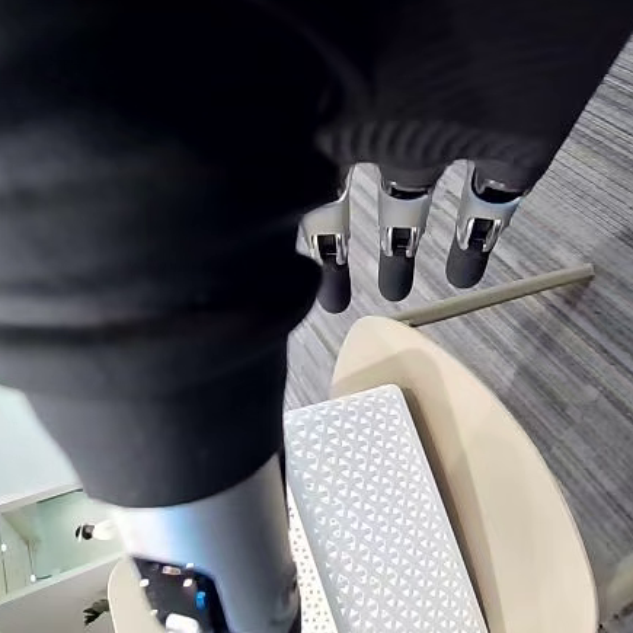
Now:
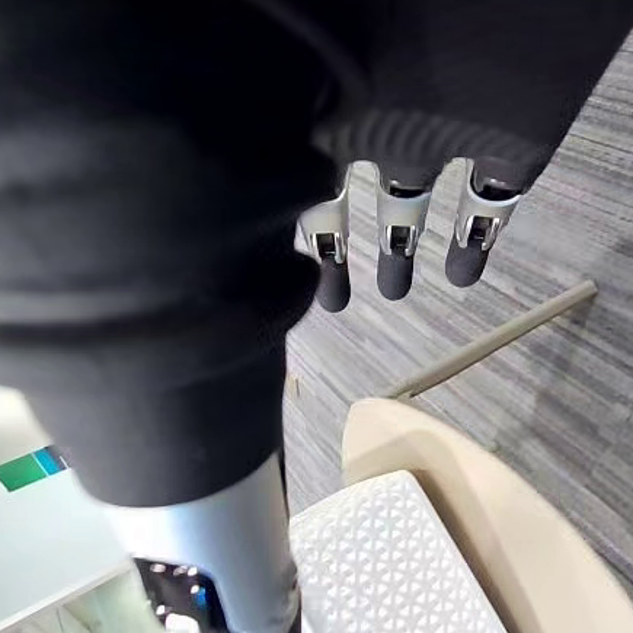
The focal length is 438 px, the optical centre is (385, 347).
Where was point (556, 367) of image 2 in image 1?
[541, 344]
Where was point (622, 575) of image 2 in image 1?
hidden
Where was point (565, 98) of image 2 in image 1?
on the gripper
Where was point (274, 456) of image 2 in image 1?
on the gripper
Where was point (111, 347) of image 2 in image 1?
on the gripper
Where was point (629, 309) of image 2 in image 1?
[616, 296]
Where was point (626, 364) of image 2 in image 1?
[603, 348]
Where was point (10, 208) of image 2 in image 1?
on the gripper
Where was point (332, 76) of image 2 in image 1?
on the gripper
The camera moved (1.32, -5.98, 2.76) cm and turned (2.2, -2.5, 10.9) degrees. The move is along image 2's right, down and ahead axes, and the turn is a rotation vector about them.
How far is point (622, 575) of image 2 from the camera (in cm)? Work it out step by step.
Same point in image 1: hidden, so can't triangulate
Depth by eye: about 74.5 cm
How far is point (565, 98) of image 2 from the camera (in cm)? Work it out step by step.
Same point in image 1: it moves with the camera, so can't triangulate
Depth by eye: about 6.8 cm
